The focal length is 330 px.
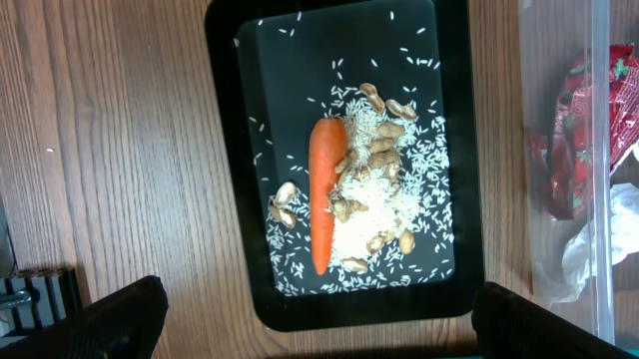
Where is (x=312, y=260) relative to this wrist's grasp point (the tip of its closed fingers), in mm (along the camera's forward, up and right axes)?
(201, -40, -7)

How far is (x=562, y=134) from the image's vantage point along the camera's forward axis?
24.0cm

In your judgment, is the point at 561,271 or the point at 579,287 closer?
the point at 579,287

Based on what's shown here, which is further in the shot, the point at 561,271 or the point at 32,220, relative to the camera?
the point at 32,220

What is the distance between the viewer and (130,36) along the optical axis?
10.91 inches

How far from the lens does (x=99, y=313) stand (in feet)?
0.23

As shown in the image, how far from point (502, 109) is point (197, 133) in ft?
0.86

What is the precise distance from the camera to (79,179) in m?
0.30

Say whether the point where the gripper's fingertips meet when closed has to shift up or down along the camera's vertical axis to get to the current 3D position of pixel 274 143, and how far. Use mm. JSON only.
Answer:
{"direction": "up", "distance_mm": 66}

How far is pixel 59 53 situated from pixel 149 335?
310mm

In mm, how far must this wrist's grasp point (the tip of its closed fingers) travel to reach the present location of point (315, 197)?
173

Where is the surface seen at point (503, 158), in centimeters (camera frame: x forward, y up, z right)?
(27.7, 1.9, 15.7)

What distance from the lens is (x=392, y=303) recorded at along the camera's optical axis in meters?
0.29

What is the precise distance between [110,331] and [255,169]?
22.0 cm

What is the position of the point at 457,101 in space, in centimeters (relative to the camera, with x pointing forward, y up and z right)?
(26.7, 6.5, 11.3)

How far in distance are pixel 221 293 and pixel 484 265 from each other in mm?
246

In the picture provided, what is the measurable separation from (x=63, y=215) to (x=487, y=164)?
0.39 metres

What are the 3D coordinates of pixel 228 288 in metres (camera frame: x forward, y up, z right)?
(0.309, -0.104, -0.089)

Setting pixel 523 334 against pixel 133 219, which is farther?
pixel 133 219

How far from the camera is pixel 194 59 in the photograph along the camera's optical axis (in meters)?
0.28

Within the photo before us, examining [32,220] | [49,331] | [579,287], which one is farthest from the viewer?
[32,220]

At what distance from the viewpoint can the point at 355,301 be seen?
29.7cm

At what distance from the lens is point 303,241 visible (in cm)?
29.5

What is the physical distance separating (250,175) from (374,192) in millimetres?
109

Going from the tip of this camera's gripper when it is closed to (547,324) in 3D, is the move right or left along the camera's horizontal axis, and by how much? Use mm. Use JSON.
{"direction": "right", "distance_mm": 49}

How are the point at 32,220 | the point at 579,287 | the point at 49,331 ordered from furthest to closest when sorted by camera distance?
1. the point at 32,220
2. the point at 579,287
3. the point at 49,331

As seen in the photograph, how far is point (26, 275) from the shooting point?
0.974 feet
